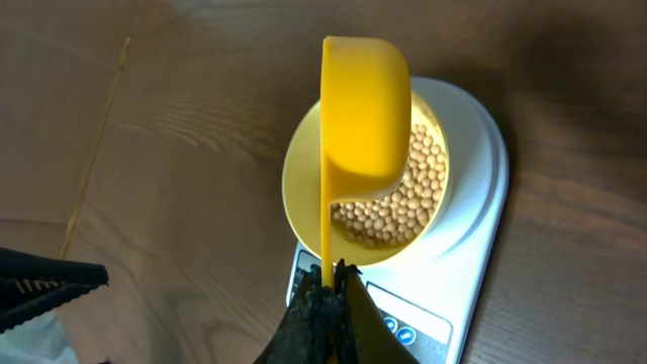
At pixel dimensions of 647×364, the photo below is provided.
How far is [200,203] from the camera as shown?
1.493ft

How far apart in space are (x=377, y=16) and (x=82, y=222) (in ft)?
2.545

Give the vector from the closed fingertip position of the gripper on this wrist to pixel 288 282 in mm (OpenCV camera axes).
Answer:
(-32, 68, 234)

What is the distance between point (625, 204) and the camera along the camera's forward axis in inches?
7.28

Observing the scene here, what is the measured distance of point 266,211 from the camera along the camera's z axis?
14.50 inches

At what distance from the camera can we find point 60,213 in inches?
29.55

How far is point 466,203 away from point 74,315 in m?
0.797

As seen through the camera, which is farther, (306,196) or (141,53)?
(141,53)

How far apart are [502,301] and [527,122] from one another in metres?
0.122

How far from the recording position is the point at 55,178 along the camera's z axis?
28.73 inches

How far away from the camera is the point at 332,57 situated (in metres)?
0.105

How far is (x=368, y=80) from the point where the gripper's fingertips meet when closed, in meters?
0.068

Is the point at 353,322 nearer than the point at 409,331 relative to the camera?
Yes

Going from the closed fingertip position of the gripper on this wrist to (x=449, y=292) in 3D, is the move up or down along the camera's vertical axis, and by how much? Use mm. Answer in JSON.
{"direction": "down", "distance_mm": 38}

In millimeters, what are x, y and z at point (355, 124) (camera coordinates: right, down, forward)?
(11, -17, 101)

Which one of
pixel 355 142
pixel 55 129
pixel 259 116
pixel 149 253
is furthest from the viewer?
pixel 55 129

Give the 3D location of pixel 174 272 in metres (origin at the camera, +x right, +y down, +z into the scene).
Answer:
(-0.207, 0.131, 0.462)

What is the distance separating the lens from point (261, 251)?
362 mm

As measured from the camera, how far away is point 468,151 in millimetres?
207

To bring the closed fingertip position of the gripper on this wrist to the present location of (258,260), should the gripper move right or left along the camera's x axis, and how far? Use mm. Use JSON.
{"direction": "left", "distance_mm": 68}

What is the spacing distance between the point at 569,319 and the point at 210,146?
0.430 metres

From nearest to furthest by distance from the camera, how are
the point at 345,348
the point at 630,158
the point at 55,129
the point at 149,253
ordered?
the point at 345,348, the point at 630,158, the point at 149,253, the point at 55,129

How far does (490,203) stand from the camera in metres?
0.205

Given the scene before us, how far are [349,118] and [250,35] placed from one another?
0.416m

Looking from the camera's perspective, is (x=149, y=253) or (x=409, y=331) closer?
(x=409, y=331)

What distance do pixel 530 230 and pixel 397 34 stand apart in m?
0.202

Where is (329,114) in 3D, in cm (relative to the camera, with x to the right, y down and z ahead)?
(0.3, -2.0, 10.1)
